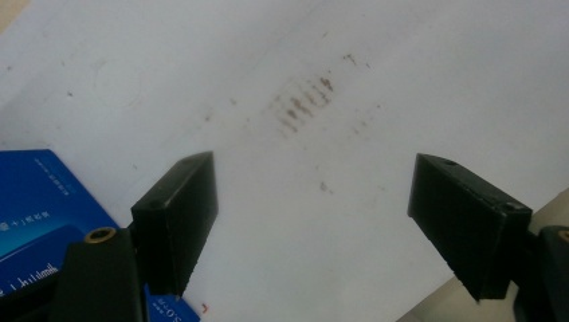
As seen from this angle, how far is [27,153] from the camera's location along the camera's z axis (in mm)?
279

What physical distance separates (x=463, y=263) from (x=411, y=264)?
25.1 cm

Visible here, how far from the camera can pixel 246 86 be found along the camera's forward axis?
29.4 cm

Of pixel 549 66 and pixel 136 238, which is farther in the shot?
pixel 549 66

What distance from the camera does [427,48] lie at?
282 mm

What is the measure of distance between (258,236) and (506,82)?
291mm

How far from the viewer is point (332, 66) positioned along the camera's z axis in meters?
0.288

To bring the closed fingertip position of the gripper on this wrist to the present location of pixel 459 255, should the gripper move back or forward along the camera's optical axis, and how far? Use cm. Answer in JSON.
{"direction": "back", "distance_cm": 3.3}

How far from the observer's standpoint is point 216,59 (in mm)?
293

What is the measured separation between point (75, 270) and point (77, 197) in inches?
11.30

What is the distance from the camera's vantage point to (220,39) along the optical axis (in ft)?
0.955

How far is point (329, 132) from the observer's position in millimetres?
294

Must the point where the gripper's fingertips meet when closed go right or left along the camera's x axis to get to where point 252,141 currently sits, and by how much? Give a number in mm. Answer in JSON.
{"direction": "left", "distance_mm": 42}

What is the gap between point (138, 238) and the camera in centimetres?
7.1

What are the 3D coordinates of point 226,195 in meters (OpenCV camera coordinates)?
(-0.061, 0.035, 0.305)

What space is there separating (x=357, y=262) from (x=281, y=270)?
3.19 inches

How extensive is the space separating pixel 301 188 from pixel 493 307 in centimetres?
24.1

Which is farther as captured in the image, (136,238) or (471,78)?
(471,78)

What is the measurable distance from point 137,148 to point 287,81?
0.172 metres

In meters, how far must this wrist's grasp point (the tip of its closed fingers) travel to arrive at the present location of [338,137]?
0.189

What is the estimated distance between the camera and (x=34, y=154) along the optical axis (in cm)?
28.5

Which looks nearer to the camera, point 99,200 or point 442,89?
point 442,89

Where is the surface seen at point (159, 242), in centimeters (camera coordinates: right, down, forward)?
(-3.1, 2.0, 7.2)

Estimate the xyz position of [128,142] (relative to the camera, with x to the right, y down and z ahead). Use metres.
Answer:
(-0.165, -0.019, 0.305)

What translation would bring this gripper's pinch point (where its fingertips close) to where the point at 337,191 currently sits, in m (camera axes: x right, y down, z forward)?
(0.044, 0.023, 0.186)
